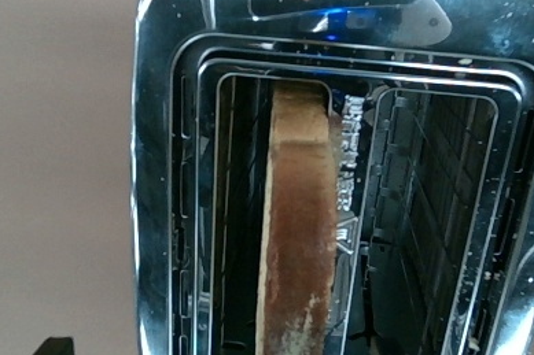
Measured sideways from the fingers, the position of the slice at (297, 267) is 0.8 inches to the right.
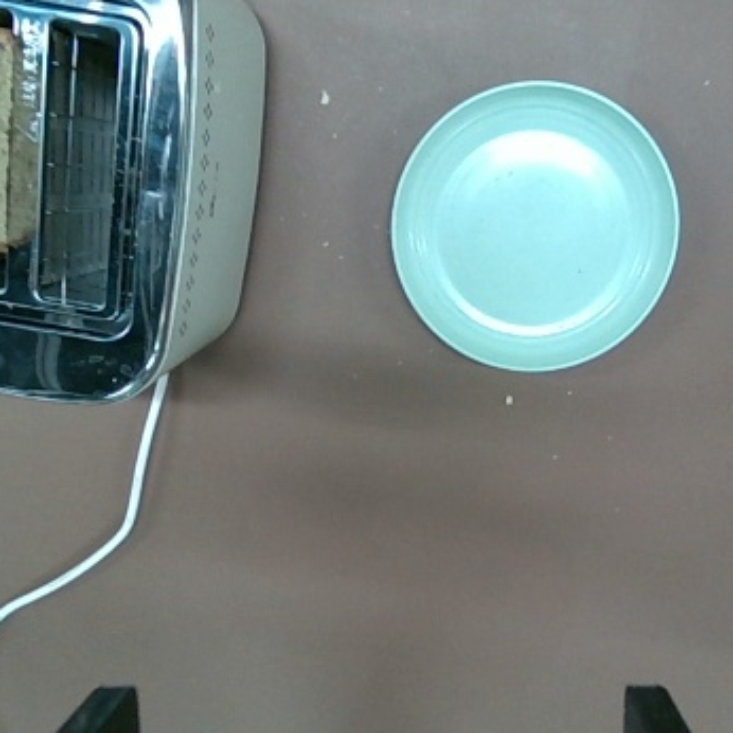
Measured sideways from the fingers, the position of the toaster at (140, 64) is 5.3 inches to the left.
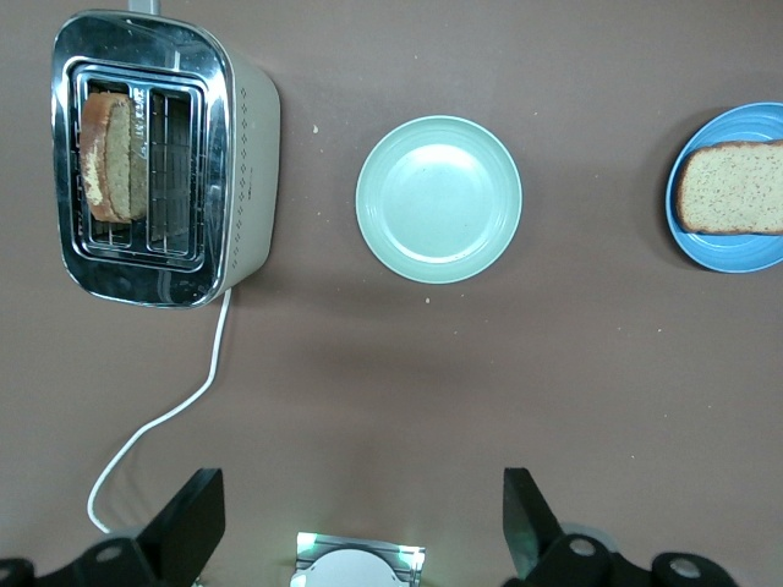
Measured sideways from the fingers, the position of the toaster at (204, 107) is 5.9 inches to the left.
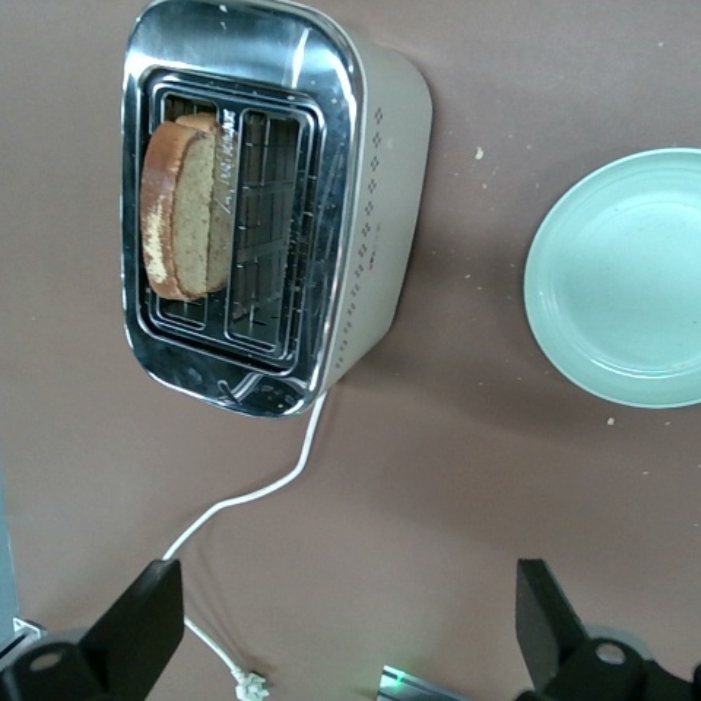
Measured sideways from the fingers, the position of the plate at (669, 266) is 9.0 inches to the right.
